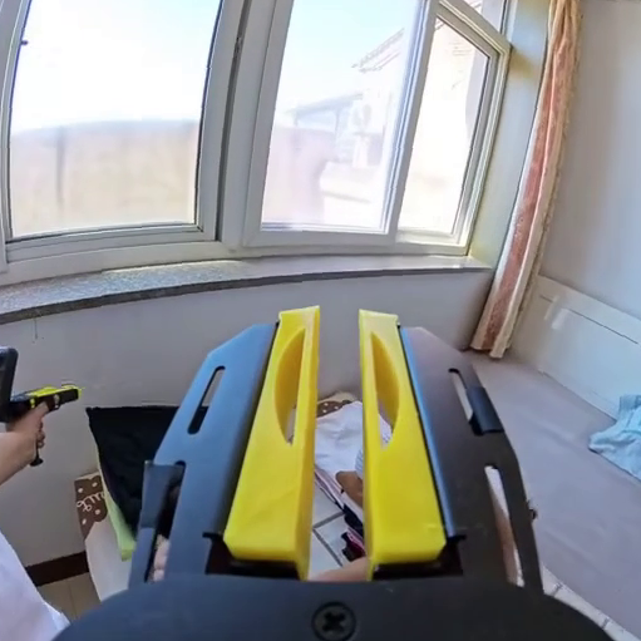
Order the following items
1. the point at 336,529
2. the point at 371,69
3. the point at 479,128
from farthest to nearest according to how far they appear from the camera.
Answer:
1. the point at 479,128
2. the point at 371,69
3. the point at 336,529

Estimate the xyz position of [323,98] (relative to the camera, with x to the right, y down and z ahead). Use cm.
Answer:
(-0.1, -80.3, 114.8)

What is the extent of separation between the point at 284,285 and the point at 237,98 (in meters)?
0.603

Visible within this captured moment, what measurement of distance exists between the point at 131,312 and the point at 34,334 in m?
0.267

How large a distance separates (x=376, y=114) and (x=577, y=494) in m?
1.672

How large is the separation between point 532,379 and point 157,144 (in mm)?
2018

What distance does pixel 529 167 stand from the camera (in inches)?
60.04

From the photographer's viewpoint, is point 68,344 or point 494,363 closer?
point 68,344

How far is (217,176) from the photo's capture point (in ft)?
3.429

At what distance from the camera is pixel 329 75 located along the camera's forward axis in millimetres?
1117

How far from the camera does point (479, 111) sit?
166.2 cm

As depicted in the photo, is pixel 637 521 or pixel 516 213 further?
pixel 516 213

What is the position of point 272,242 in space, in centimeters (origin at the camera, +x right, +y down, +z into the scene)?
(-16.4, -26.7, 119.6)

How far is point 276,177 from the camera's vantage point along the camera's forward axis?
117.7 cm

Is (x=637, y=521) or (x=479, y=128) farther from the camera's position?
(x=479, y=128)

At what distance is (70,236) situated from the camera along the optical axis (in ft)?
2.741

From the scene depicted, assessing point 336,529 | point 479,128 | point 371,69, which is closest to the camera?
point 336,529

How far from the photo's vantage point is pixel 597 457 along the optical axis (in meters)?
1.167

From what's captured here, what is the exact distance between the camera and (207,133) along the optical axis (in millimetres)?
968

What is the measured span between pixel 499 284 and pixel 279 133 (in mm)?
1363

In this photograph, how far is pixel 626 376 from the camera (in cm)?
144.9

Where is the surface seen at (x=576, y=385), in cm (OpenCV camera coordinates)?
(146.9, 34.3, 167.2)

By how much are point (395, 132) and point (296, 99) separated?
509 mm
